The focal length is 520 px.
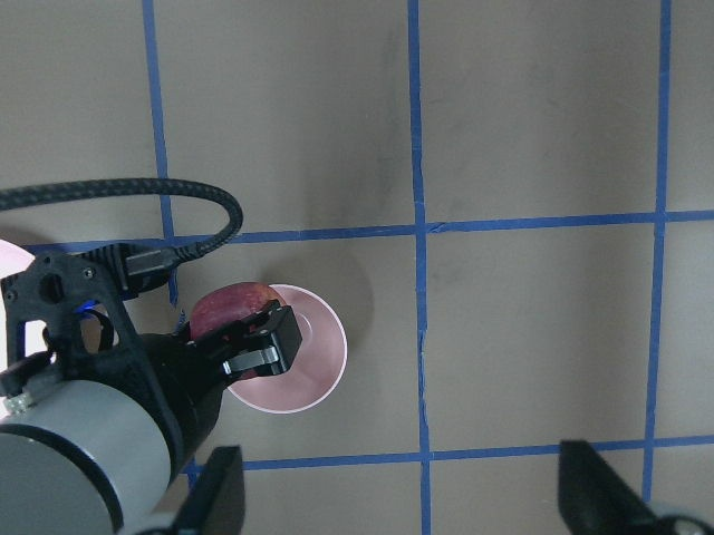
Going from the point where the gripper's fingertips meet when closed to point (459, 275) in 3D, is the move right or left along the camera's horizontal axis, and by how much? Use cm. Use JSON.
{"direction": "right", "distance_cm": 8.6}

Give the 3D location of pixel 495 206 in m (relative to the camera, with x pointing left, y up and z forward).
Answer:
(-0.132, 0.059, 0.501)

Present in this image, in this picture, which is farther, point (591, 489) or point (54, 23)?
point (54, 23)

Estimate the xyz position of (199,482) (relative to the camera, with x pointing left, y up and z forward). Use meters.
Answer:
(0.039, -0.052, 0.125)

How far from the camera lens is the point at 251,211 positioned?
49.7 centimetres

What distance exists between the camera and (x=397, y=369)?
525 millimetres

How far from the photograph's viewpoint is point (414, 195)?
0.498 meters

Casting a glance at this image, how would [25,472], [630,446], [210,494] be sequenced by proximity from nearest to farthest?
[210,494]
[25,472]
[630,446]

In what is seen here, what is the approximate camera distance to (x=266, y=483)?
54.1cm

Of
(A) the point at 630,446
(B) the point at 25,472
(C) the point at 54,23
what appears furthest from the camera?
(A) the point at 630,446

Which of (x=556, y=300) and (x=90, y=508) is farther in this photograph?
(x=556, y=300)

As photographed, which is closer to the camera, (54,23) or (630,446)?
(54,23)

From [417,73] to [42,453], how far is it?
1.359ft

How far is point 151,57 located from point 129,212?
0.144 meters

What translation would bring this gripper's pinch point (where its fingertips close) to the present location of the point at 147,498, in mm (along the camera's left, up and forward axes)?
(109, -49, 78)

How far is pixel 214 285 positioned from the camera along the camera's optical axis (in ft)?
1.666

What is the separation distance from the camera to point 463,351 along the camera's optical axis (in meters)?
0.523

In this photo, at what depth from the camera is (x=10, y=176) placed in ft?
1.589

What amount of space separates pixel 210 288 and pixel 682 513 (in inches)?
21.84

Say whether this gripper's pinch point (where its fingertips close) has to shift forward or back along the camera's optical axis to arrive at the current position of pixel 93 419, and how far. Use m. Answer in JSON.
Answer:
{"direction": "forward", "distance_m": 0.071}

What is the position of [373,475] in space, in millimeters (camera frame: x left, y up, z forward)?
(-14, -217, 542)

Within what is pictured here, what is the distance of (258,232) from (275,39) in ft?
0.582

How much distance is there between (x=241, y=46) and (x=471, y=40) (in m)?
0.210

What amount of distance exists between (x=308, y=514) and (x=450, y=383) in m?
0.205

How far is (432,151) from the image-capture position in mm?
492

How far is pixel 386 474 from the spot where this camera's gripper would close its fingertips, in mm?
414

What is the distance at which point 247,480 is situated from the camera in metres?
0.541
